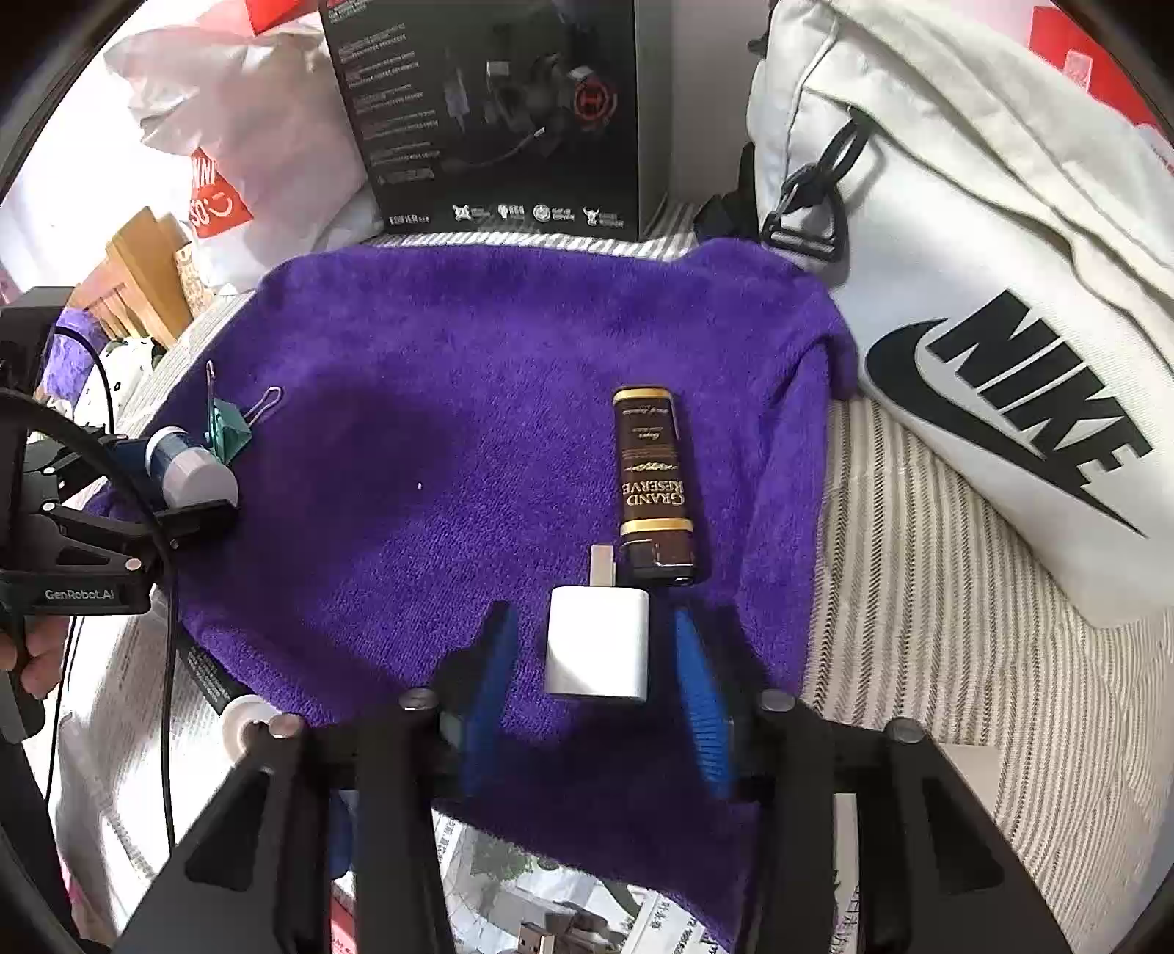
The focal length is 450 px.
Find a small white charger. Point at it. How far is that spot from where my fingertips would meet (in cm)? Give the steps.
Where the fingertips would meet: pixel (601, 623), depth: about 12.9 cm
Small white charger: pixel (596, 634), depth: about 10.6 cm
Ahead = object depth - fingertip depth = 10.6 - 12.9 = -2.3 cm
Right of the fingertips: about -0.1 cm
Down from the fingertips: about -0.4 cm
Distance = sqrt(ahead^2 + right^2 + down^2) = sqrt((-2.3)^2 + (-0.1)^2 + (-0.4)^2) = 2.3 cm
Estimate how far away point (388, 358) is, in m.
0.205
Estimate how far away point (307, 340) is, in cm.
22.2
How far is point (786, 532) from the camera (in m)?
0.119
